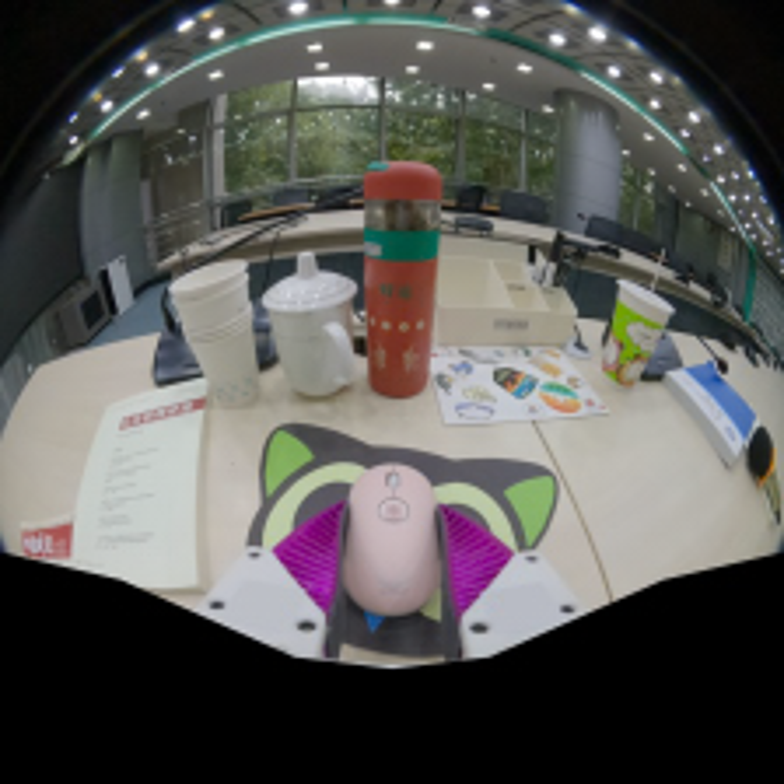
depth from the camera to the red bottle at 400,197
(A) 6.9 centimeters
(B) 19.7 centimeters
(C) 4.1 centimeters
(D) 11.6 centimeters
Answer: B
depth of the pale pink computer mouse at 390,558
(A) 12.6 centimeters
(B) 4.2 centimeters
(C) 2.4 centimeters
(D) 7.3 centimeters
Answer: A
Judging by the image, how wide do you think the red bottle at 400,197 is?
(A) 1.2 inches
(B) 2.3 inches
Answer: B
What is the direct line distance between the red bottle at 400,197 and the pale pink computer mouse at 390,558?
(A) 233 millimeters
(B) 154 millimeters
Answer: A
